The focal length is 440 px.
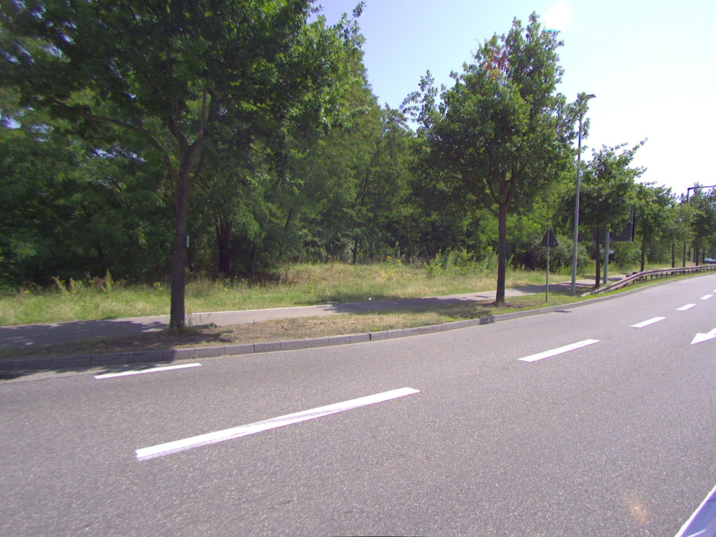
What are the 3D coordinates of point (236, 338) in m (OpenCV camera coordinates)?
(-2.28, 1.27, 8.53)

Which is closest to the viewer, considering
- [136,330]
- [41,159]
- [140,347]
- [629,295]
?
[140,347]

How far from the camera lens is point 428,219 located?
30219 millimetres

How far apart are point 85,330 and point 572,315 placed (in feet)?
42.3

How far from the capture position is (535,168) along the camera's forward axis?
44.4 ft

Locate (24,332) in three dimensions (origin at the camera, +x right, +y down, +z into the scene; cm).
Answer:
(-668, 124, 929)

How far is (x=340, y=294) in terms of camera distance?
16186mm

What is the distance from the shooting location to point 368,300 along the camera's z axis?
15.6 m

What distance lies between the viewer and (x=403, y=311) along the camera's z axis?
12.3m

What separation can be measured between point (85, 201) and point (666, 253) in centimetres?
6733

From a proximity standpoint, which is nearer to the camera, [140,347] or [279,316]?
[140,347]

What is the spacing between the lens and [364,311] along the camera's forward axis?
12.4 m

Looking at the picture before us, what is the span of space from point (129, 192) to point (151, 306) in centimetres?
558

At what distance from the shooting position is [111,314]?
1123cm

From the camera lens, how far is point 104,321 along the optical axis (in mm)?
10337

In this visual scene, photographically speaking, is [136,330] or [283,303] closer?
[136,330]

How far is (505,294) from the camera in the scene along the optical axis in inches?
732

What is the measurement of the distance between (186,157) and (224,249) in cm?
1248

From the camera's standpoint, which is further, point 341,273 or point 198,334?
point 341,273

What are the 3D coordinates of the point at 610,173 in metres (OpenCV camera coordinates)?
(13.08, -4.74, 22.35)

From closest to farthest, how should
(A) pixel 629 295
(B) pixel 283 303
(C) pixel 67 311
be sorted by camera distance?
(C) pixel 67 311, (B) pixel 283 303, (A) pixel 629 295

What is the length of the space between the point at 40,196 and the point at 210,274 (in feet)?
23.0

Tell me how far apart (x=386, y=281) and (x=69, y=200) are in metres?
11.7
